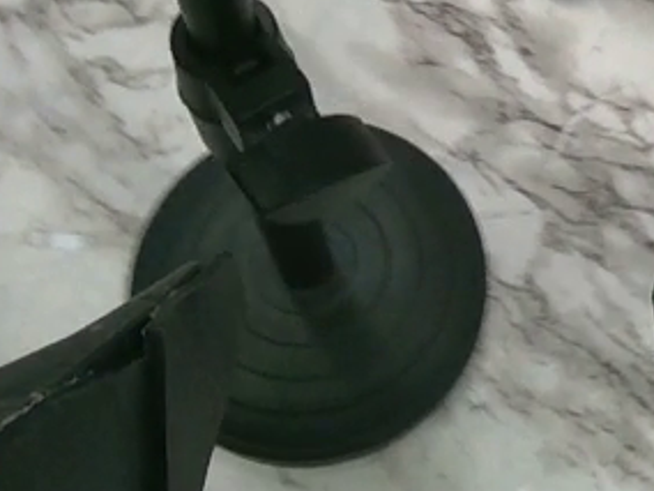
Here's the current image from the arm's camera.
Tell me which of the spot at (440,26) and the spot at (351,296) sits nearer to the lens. The spot at (351,296) sits closer.
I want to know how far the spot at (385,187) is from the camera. Depth: 0.288 m.
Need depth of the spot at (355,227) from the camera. 0.282 m from the camera.
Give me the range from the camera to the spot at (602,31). Maybe 0.321 m.
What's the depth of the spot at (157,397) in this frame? That's 0.121 m.
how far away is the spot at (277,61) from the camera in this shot 0.162 m from the camera.
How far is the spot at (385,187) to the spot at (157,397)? 0.176 m
